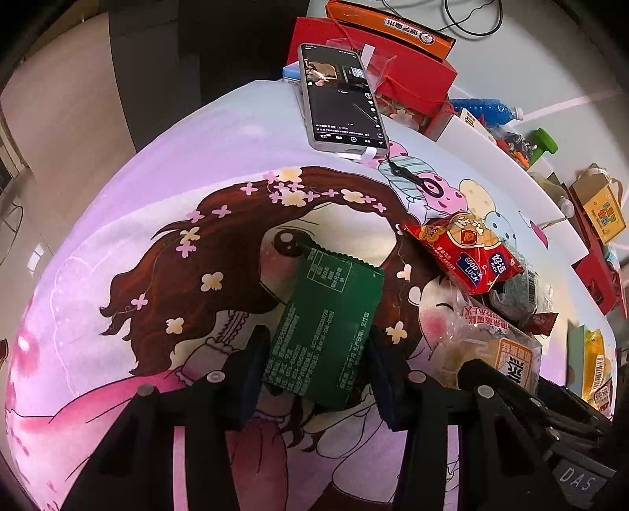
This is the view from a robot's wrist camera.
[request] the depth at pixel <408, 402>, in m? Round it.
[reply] Roughly 0.07 m.
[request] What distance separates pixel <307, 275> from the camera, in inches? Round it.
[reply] Looks like 4 in.
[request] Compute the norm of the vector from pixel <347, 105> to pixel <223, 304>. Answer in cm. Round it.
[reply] That's roughly 21 cm.
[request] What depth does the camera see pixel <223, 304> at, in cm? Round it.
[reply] I'd estimate 12 cm.
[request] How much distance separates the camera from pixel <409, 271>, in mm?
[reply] The camera is 152 mm from pixel <409, 271>.
